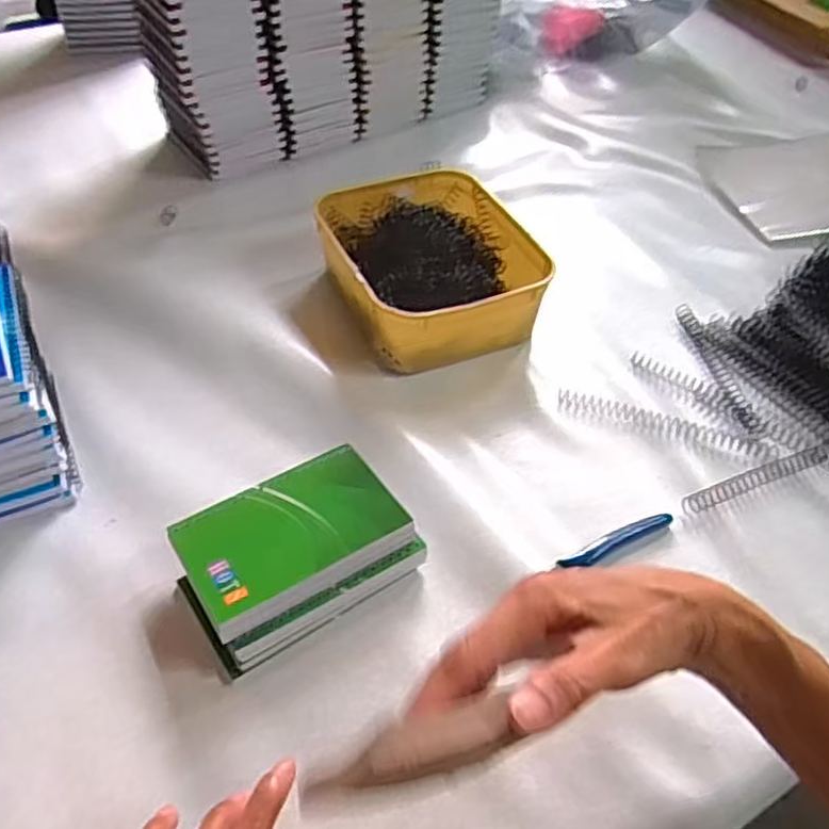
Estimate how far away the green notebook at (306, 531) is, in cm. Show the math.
Opposite edges: (192, 589), (385, 484)
Actual size ≈ 13.4 cm
Size in the image = √((385 - 192)² + (589 - 484)²) = 220 px
Focal length ≈ 730 px
Distance = focal length · actual size / size in the image = 730 · 13.4 / 220 = 44.5 cm
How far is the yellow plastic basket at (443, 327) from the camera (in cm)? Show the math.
Opposite edges: (341, 298), (541, 245)
Actual size ≈ 18.0 cm
Size in the image = √((541 - 341)² + (298 - 245)²) = 207 px
Distance = focal length · actual size / size in the image = 730 · 18.0 / 207 = 63.5 cm
